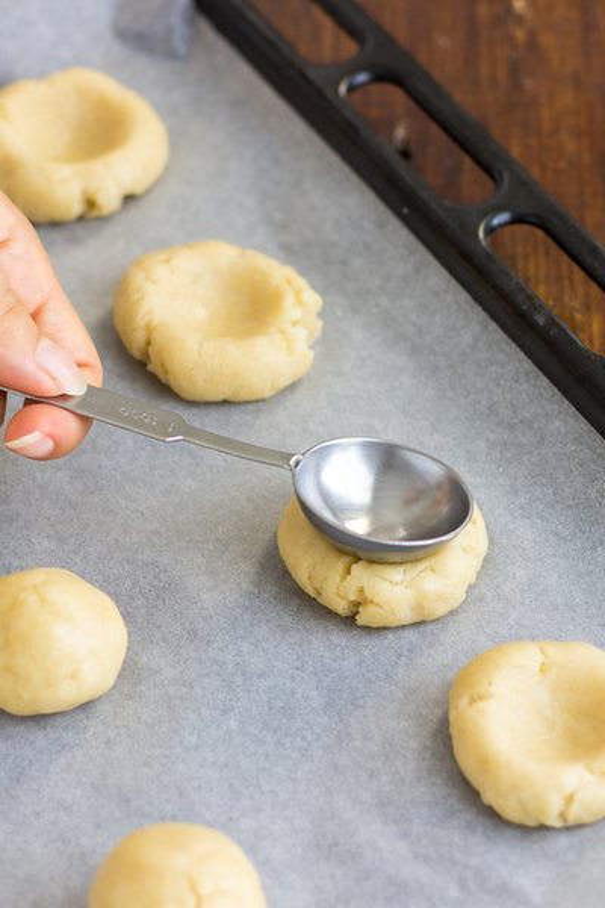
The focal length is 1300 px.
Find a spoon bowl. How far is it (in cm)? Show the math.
Location: (380, 498)
Edges: (292, 474), (469, 519)
Size in pixels = sqrt((469 - 292)**2 + (519 - 474)**2) = 183 px
Physical size ~ 4.5 cm
Depth = focal length * physical size / size in pixels = 1300 * 4.5 / 183 = 32.0 cm
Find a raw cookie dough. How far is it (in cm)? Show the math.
Location: (380, 580)
Edges: (286, 565), (474, 581)
Size in pixels = sqrt((474 - 286)**2 + (581 - 565)**2) = 189 px
Physical size ~ 4.5 cm
Depth = focal length * physical size / size in pixels = 1300 * 4.5 / 189 = 31.0 cm
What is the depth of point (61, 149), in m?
0.419
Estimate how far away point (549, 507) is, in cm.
33.5
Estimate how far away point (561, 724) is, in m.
0.294
